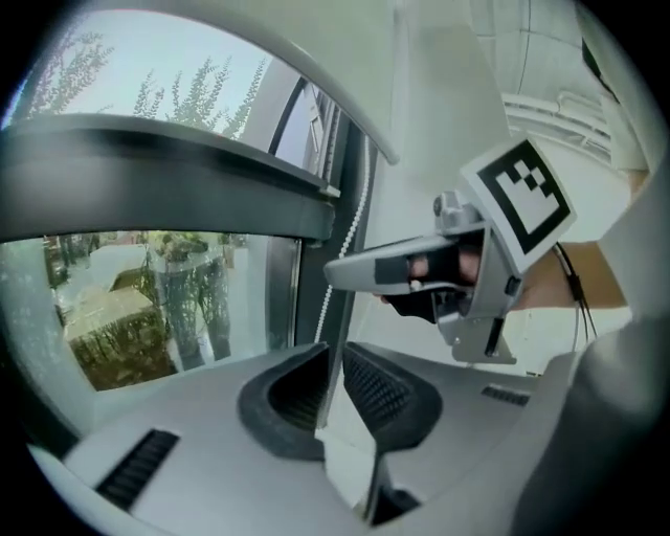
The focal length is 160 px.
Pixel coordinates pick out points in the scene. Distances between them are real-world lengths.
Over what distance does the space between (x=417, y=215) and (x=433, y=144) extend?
0.126 metres

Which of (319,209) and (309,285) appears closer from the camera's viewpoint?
(319,209)

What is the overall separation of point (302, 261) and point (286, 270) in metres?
0.059

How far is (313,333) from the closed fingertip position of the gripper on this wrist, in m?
0.250

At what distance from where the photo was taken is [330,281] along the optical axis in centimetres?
14.6

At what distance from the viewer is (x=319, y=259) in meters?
0.305

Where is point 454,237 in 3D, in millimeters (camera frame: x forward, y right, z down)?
(83, 74, -18)

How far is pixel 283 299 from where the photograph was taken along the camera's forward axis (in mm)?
387

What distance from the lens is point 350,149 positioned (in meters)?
0.245

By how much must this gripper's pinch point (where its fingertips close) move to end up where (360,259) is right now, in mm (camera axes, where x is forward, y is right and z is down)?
(6, 11, -59)

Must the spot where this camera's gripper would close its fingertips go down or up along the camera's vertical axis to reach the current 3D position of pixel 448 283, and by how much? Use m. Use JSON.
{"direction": "up", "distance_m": 0.042}

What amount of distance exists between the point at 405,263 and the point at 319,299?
0.242 meters

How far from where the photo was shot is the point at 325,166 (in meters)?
0.224

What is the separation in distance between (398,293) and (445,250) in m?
0.042

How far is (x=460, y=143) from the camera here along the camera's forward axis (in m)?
0.169

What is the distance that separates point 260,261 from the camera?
0.447 metres

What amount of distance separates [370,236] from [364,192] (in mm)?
77

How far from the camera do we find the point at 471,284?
0.086 metres

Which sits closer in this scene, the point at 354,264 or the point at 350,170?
the point at 354,264

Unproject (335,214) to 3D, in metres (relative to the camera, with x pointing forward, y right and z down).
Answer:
(0.275, 0.001, -0.095)

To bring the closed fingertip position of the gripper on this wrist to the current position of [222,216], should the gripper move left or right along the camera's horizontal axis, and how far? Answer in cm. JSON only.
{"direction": "left", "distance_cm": 12.5}

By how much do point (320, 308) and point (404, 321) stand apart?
6.40 inches

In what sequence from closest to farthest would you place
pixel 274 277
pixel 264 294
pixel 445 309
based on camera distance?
1. pixel 445 309
2. pixel 274 277
3. pixel 264 294

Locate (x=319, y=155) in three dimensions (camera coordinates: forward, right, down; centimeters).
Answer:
(22.9, -2.5, -18.5)

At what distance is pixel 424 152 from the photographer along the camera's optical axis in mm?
205

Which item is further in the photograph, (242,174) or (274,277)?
(274,277)

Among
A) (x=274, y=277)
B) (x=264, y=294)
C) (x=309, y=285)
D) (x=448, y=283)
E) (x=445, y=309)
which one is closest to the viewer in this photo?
(x=448, y=283)
